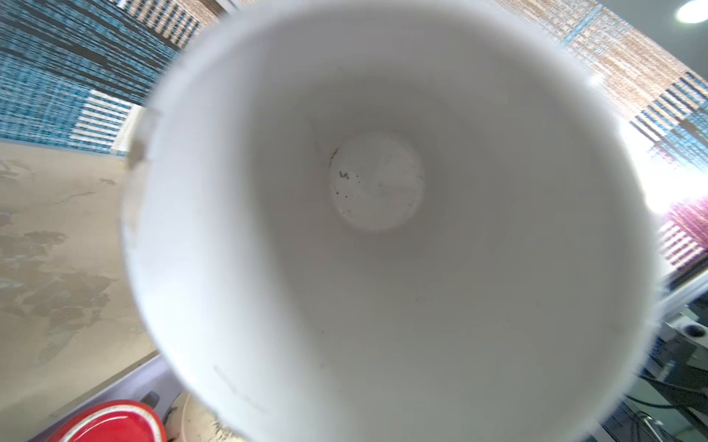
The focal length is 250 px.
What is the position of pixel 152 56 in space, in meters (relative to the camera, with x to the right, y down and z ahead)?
(-0.364, -0.287, 0.482)

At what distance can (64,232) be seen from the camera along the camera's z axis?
35.1 centimetres

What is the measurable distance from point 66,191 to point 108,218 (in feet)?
0.225

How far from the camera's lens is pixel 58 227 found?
35.0cm

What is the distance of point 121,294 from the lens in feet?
1.147

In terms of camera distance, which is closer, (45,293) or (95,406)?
(95,406)

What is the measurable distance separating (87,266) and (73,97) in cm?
30.3

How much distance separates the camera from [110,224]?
409mm

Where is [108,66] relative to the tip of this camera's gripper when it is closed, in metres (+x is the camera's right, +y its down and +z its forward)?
(-0.414, -0.297, 0.348)

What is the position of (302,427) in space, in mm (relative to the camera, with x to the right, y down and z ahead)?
(-9, 49, 60)

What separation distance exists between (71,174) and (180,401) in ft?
1.372

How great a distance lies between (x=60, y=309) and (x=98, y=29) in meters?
0.407

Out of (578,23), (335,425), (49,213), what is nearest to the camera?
(335,425)

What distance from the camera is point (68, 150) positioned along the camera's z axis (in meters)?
0.459

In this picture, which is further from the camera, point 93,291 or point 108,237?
point 108,237

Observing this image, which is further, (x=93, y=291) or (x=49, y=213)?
(x=49, y=213)

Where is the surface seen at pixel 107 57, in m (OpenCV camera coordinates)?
(-0.407, -0.256, 0.432)

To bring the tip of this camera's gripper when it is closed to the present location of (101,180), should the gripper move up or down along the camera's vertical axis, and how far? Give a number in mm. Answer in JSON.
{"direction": "up", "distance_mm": 108}

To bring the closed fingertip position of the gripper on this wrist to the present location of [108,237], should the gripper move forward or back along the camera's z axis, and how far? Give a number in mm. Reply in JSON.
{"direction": "forward", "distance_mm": 298}

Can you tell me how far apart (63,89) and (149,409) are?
0.512 metres

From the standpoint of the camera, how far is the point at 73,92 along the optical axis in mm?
433

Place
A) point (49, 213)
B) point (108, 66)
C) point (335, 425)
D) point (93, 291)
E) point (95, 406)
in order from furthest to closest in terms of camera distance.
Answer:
point (108, 66) > point (49, 213) > point (93, 291) > point (95, 406) > point (335, 425)

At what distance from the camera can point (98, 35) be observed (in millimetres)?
406

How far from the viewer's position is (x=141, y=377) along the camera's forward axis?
0.297 metres

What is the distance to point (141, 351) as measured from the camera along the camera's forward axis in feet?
1.041

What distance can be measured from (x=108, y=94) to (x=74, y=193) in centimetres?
19.5

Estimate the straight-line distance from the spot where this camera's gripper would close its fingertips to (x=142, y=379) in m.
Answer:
0.339
